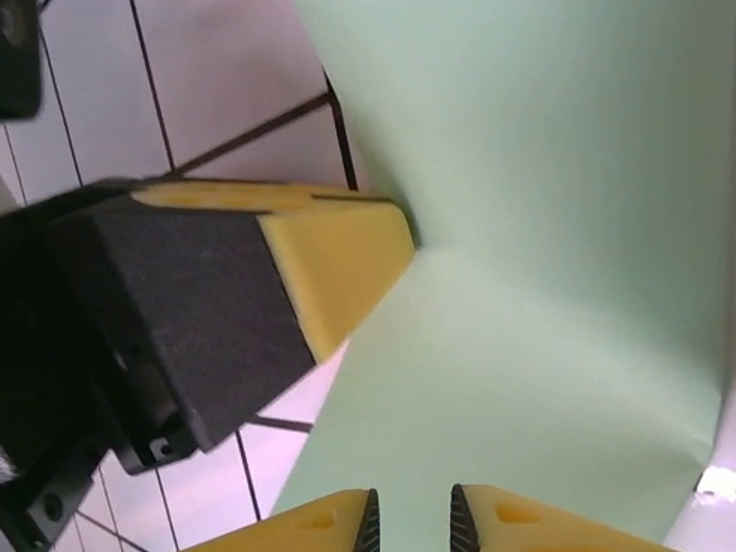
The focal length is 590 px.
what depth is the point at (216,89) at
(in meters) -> 0.205 m
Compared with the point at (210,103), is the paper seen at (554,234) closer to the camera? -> yep
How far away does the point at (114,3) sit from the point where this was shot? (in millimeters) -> 244 mm
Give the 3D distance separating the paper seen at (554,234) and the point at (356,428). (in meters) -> 0.095 m
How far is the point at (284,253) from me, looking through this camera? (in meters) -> 0.124 m
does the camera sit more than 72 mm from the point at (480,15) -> yep
